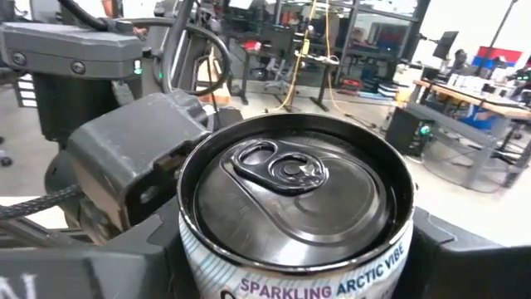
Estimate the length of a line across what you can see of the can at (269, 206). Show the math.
Physical span ≈ 5.8 cm
Edges: (179, 206), (413, 206)
Span in the image = 413 - 179 = 234 px
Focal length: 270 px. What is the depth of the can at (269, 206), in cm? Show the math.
Depth = focal length × physical span / span in the image = 270 × 5.8 / 234 = 6.7 cm
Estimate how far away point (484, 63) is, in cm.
300.6
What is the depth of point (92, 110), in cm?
15.2
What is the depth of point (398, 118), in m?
3.24
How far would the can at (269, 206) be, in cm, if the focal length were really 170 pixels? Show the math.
Depth = focal length × physical span / span in the image = 170 × 5.8 / 234 = 4.2 cm
